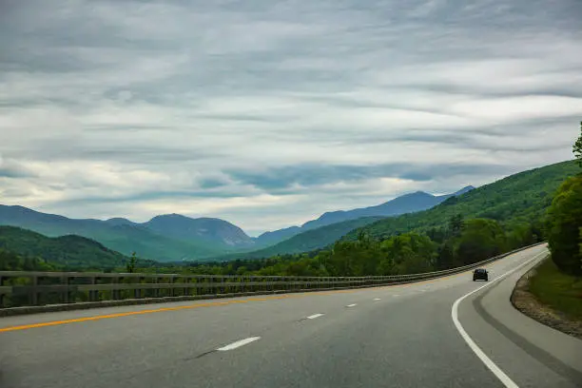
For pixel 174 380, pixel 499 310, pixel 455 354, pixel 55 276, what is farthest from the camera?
pixel 499 310

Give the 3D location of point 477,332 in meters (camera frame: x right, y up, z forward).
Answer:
(4.15, -3.07, 17.55)

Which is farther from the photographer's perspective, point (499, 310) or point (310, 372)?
point (499, 310)

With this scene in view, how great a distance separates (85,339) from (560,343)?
29.1 ft

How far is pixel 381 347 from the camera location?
13.2 m

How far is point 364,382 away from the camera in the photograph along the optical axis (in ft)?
29.9

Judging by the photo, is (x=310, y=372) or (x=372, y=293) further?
(x=372, y=293)

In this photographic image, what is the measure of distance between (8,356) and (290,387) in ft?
13.5

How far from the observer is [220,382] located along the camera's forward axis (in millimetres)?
8734

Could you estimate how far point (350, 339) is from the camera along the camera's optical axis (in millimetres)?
14438

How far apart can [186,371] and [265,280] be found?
34.8 metres

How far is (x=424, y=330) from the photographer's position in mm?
17406

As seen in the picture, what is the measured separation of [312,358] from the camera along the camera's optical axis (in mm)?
11375

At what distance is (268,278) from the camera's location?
144 feet

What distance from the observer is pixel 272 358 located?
11.1 m

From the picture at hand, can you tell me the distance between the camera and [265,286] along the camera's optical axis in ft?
145

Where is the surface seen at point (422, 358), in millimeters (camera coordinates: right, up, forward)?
(1951, -2444, 11703)

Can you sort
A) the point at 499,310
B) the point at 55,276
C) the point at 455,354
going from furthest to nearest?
the point at 499,310 → the point at 55,276 → the point at 455,354

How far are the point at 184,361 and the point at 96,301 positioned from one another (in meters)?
13.8

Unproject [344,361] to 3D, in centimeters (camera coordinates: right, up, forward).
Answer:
(75, -235, 1107)

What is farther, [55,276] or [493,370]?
[55,276]

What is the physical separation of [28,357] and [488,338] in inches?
373

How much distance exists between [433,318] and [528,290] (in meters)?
29.7
